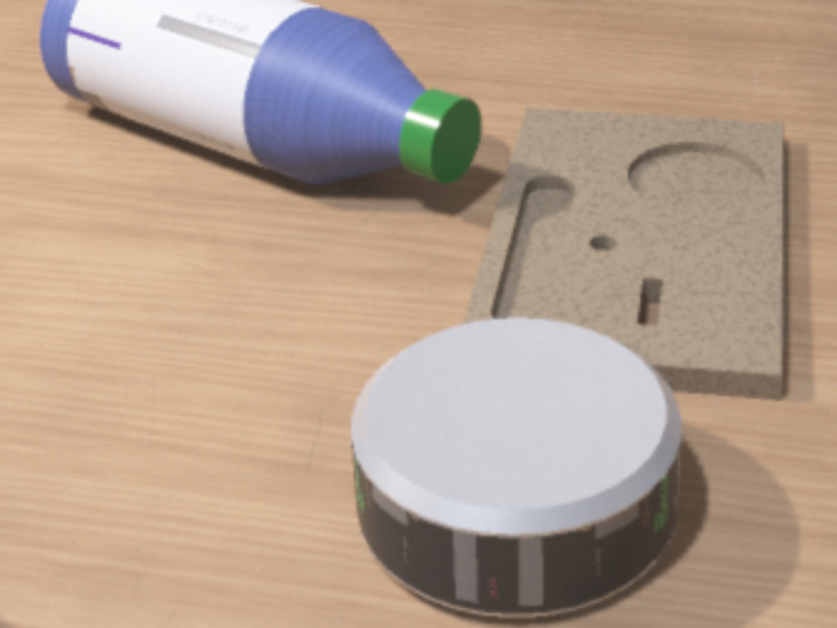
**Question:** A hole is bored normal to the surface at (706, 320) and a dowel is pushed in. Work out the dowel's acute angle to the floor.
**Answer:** around 90 deg

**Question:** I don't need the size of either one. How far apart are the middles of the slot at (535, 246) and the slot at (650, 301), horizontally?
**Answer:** around 4.7 cm

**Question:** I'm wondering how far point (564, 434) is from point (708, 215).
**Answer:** around 15.4 cm

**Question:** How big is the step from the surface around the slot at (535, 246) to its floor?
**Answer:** around 0.6 cm

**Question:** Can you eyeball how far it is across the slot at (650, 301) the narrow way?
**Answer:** around 0.6 cm

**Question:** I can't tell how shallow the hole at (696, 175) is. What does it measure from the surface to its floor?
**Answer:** around 0.4 cm

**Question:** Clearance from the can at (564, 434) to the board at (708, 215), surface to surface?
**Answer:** around 1.3 cm

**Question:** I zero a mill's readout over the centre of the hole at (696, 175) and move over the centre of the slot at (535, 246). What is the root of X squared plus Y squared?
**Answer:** around 7.1 cm

